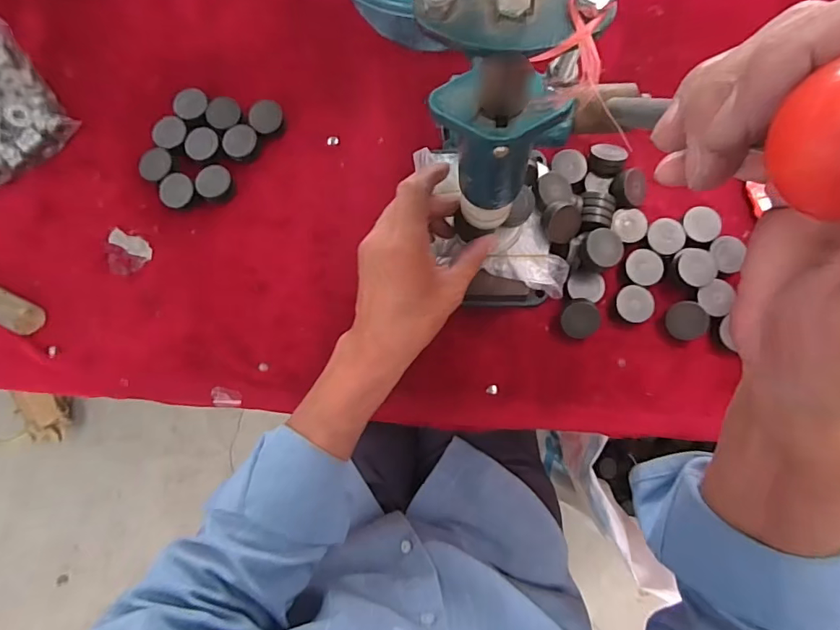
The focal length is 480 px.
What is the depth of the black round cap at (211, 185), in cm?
45.4
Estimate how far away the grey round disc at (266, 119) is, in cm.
46.3
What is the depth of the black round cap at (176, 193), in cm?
45.3
